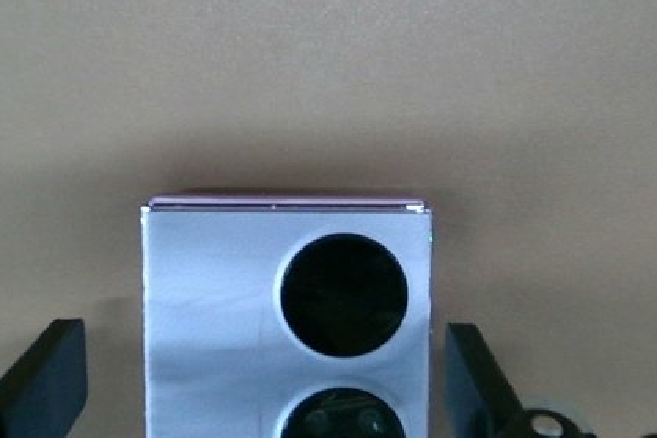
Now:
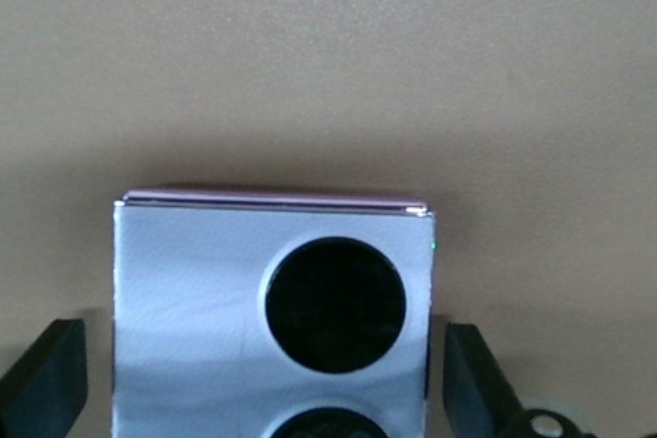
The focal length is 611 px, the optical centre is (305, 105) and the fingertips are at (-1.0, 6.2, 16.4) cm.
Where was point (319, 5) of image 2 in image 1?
[321, 22]
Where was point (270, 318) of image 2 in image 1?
[285, 309]
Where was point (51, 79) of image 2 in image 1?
[78, 97]
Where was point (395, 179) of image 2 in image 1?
[395, 179]
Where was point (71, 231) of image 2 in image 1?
[99, 233]
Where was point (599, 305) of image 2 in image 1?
[590, 290]
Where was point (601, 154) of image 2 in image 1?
[584, 151]
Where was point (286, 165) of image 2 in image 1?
[296, 169]
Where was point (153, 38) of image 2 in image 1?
[170, 57]
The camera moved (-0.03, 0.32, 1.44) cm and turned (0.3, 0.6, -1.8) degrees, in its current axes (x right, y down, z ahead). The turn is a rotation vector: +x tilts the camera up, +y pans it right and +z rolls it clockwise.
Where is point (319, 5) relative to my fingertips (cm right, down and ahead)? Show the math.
Match in image 1: (321, 22)
Lens distortion: small
Corrected for the turn = (321, 22) rotated by (-0.3, -0.6, 1.8) degrees = (317, 26)
Shift in y = 26 − 5 = 21 px
Pixels from centre = 26 − 105 = -79 px
Depth = (focal length × move down − pixels from centre × move ahead) ÷ shift = (611 × 0.32 − (-79) × 1.44) ÷ 21 = (195.52 − (-113.76)) ÷ 21 = 309.28 ÷ 21 = 14.7 cm
Right of the camera = (x − centre x) × depth ÷ focal length = (319 − 305) × 14.7 ÷ 611 = 0.3 cm
Down from the camera = (y − centre y) × depth ÷ focal length = (5 − 105) × 14.7 ÷ 611 = -2.4 cm
Offset = (right, down, depth) − fingertips = (0.3, -2.4, 14.7) − (-1.0, 6.2, 16.4) = (1.3, -8.6, -1.7) cm
Between the fingers? no
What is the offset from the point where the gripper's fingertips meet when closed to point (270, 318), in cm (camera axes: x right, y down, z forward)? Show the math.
Match in image 1: (285, 309)
Lens distortion: small
Corrected for the turn = (285, 309) rotated by (-0.3, -0.6, 1.8) degrees = (272, 312)
Shift in y = 312 − 318 = -6 px, too small to triangulate
Depth ≈ 13.8 cm
Right of the camera = (x − centre x) × depth ÷ focal length = (270 − 305) × 13.8 ÷ 611 = -0.8 cm
Down from the camera = (y − centre y) × depth ÷ focal length = (318 − 105) × 13.8 ÷ 611 = 4.8 cm
Offset = (right, down, depth) − fingertips = (-0.8, 4.8, 13.8) − (-1.0, 6.2, 16.4) = (0.2, -1.4, -2.6) cm
Between the fingers? maybe
